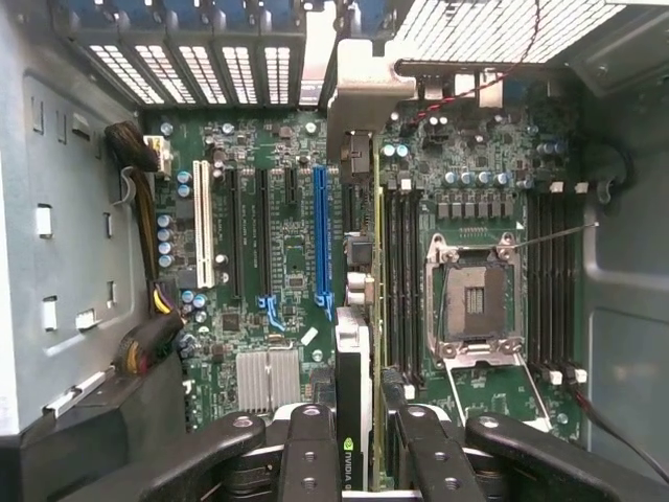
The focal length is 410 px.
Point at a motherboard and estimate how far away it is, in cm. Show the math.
Location: (266, 230)
Edge pixels: (159, 260), (577, 260)
Size in pixels = 577 - 159 = 418 px
True size: about 31.2 cm
Distance = focal length * true size / size in pixels = 410 * 31.2 / 418 = 30.6 cm
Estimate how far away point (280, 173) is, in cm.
29.3
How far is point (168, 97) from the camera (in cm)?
26.1
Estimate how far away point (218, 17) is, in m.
0.179
